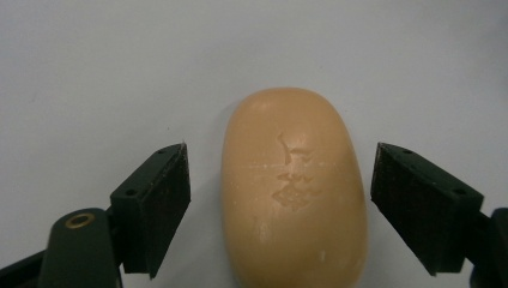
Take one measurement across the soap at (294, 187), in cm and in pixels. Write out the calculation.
Real size ≈ 5.6 cm
Edge pixels: (222, 187), (362, 187)
Size in pixels = 362 - 222 = 140 px
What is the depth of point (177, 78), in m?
0.150
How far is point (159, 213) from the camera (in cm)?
7.4
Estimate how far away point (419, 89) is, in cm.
14.6
